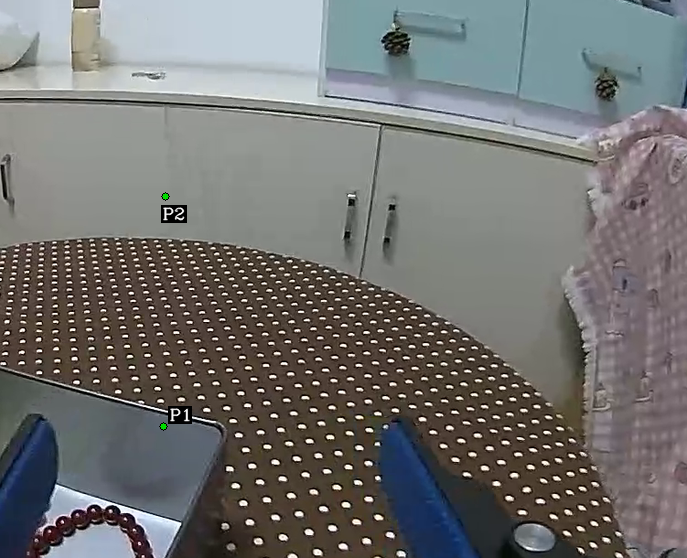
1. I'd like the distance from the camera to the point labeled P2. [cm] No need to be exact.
98
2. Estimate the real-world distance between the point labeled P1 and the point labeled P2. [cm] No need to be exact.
85
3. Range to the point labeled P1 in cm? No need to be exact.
20
